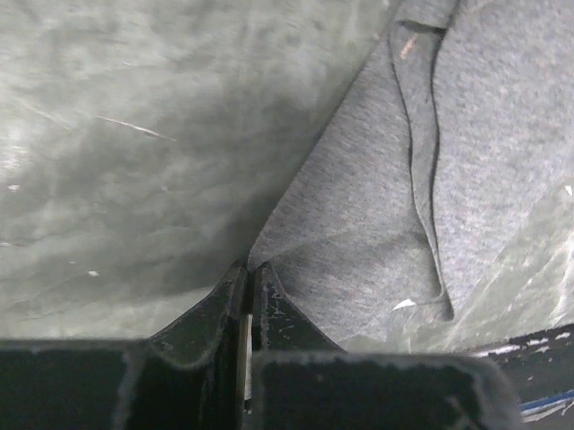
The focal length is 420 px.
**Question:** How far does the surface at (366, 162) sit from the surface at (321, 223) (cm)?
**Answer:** 3 cm

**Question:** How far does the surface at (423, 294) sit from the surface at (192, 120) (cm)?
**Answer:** 12 cm

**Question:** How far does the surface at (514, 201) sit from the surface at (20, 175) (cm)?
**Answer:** 18 cm

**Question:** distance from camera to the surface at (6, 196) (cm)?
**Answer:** 11 cm

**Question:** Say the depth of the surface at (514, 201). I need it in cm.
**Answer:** 17 cm

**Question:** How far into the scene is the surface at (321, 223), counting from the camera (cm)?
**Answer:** 15 cm

